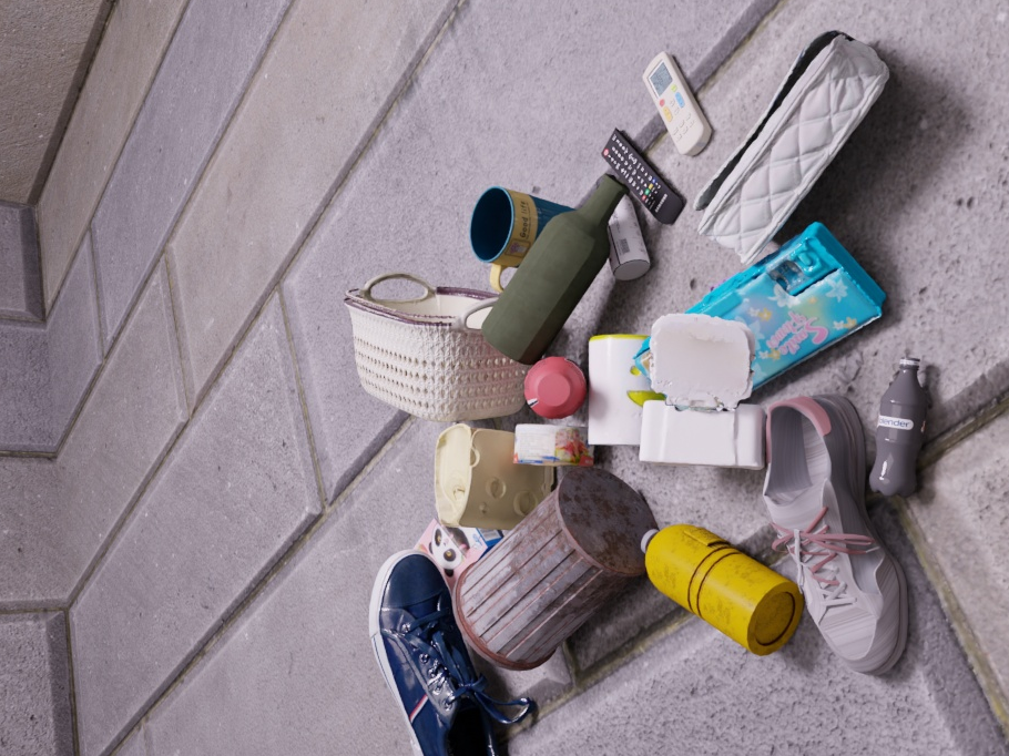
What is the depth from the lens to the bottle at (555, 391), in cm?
103.1
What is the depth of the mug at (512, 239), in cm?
113.3
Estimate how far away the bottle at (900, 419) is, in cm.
80.1
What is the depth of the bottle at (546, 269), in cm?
103.6
